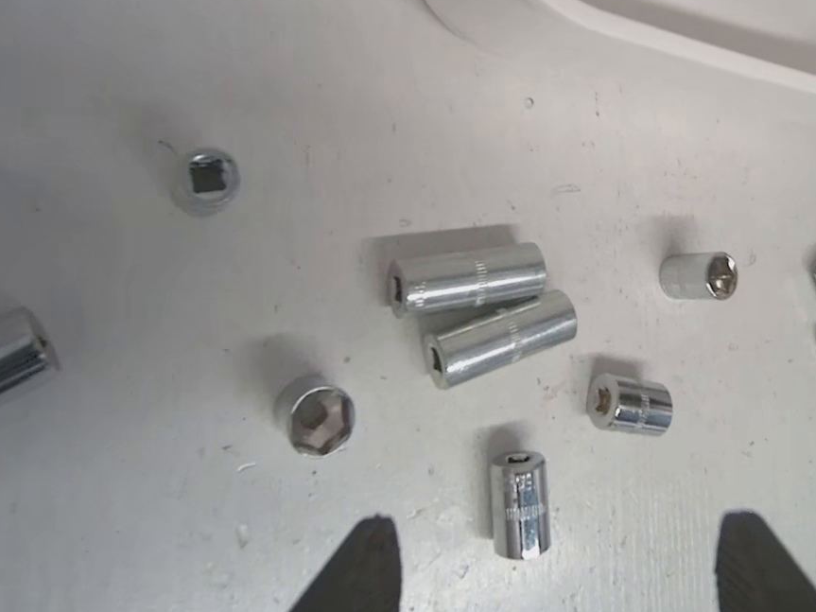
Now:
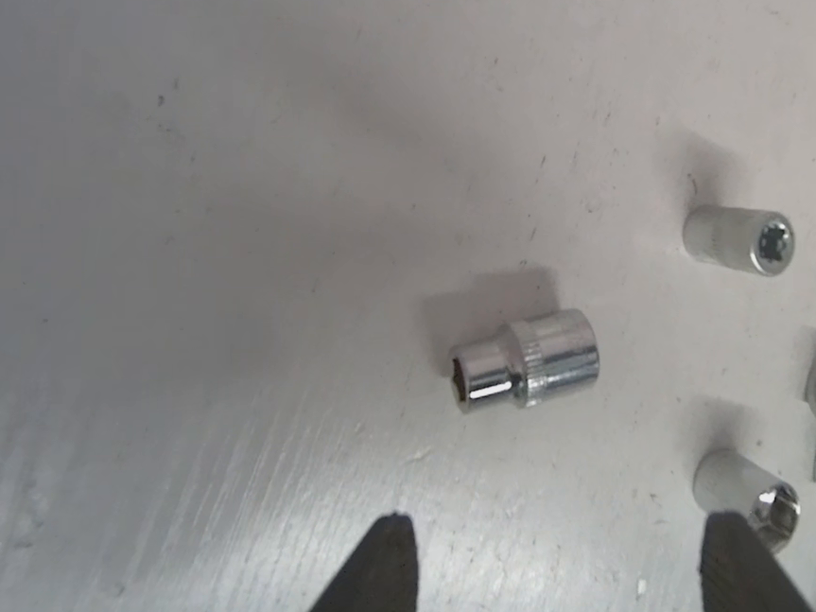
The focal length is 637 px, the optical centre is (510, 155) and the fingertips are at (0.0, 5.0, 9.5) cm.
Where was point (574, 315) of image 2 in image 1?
[16, 315]
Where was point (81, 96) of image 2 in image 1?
out of view
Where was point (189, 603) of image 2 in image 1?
out of view
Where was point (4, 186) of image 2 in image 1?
out of view
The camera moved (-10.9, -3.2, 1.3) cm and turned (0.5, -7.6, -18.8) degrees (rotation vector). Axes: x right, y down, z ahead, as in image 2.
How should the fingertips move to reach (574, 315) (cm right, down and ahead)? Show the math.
Match in image 1: (16, 315)
Lens distortion: small
Without the rotation = (16, 315) rotated by (-0.5, 7.6, 18.8) degrees = (115, 166)
Disparity in x = 115 − 574 = -459 px
Pixels from centre = 115 − 510 = -395 px
Depth = (focal length × move right − pixels from centre × move ahead) ÷ disparity = (637 × (-10.9) − (-395) × 1.3) ÷ (-459) = (-6943.3 − (-513.5)) ÷ (-459) = -6429.8 ÷ (-459) = 14.0 cm
Right of the camera ≈ 1.4 cm
Down from the camera ≈ 3.3 cm
From the fingertips = (right, down, depth) − fingertips = (1.4, 3.3, 14.0) − (0.0, 5.0, 9.5) = (1.4, -1.7, 4.5) cm
Is that point where the fingertips would close? no
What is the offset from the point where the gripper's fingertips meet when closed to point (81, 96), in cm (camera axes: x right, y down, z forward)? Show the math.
Match in image 1: out of view, so can't triangulate
Estimated depth ≈ 11.0 cm
Right of the camera = (x − centre x) × depth ÷ focal length = (81 − 510) × 11.0 ÷ 637 = -7.4 cm
Down from the camera = (y − centre y) × depth ÷ focal length = (96 − 155) × 11.0 ÷ 637 = -1.0 cm
From the fingertips = (right, down, depth) − fingertips = (-7.4, -1.0, 11.0) − (0.0, 5.0, 9.5) = (-7.4, -6.0, 1.5) cm
Is that point where the fingertips would close? no
